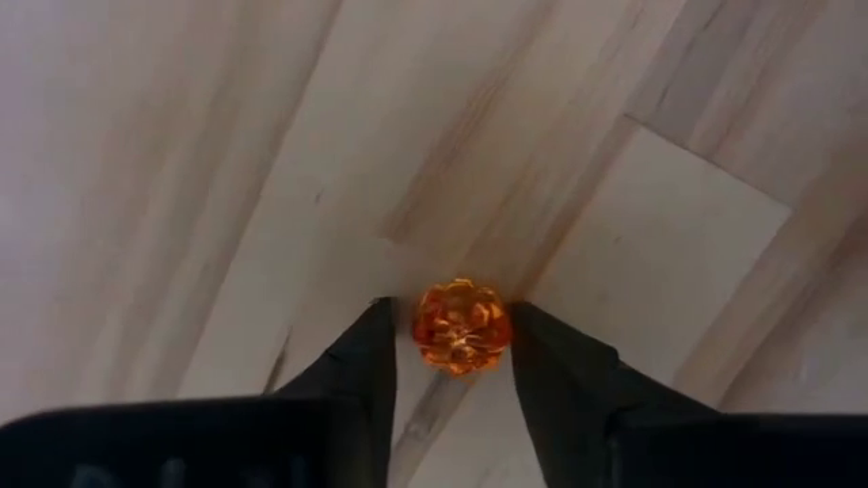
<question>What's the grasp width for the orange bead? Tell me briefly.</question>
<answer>0.021 metres or so.</answer>
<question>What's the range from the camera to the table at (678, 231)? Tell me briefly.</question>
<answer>0.094 metres, roughly.</answer>
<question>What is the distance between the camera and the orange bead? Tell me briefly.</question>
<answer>Approximately 0.093 metres.</answer>
